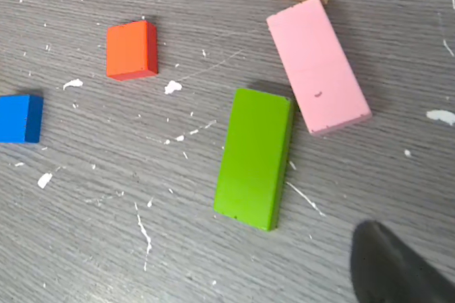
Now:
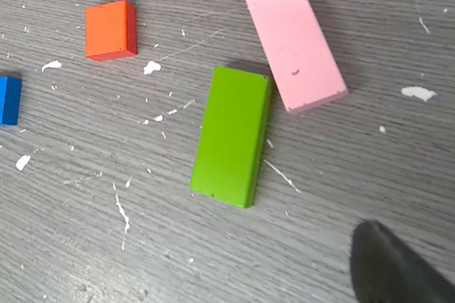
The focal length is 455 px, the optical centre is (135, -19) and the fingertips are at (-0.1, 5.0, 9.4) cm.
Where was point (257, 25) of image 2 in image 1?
[278, 46]
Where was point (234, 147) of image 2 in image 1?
[256, 168]
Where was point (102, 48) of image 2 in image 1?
[123, 68]
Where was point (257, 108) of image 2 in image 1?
[280, 129]
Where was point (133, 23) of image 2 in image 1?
[154, 42]
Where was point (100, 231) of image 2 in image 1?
[122, 251]
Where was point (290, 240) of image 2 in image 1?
[315, 264]
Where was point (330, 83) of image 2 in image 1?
[353, 105]
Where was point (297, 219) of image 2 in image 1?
[321, 243]
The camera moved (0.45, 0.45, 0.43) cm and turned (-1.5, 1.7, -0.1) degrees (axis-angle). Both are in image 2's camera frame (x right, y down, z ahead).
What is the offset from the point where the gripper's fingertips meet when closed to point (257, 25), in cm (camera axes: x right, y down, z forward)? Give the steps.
In image 1: (278, 46)
Lens distortion: small, but non-square pixels can throw off triangulation
Depth ≈ 23.6 cm
Right of the camera = (x − centre x) × depth / focal length = (257 − 135) × 23.6 / 455 = 6.3 cm
Down from the camera = (y − centre y) × depth / focal length = (25 − (-19)) × 23.6 / 455 = 2.3 cm
Offset = (right, down, depth) − fingertips = (6.3, 2.3, 23.6) − (-0.1, 5.0, 9.4) = (6.4, -2.7, 14.2) cm
Is that point where the fingertips would close? no
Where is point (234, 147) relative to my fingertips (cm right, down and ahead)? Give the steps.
In image 1: (256, 168)
Lens distortion: small
Without the rotation = (256, 168) rotated by (1.5, -1.7, 0.1) degrees = (240, 153)
Disparity in x = 240 − 234 = 6 px, too small to triangulate
Depth ≈ 22.2 cm
Right of the camera ≈ 4.9 cm
Down from the camera ≈ 7.6 cm
Offset = (right, down, depth) − fingertips = (4.9, 7.6, 22.2) − (-0.1, 5.0, 9.4) = (5.0, 2.6, 12.8) cm
Is that point where the fingertips would close? no
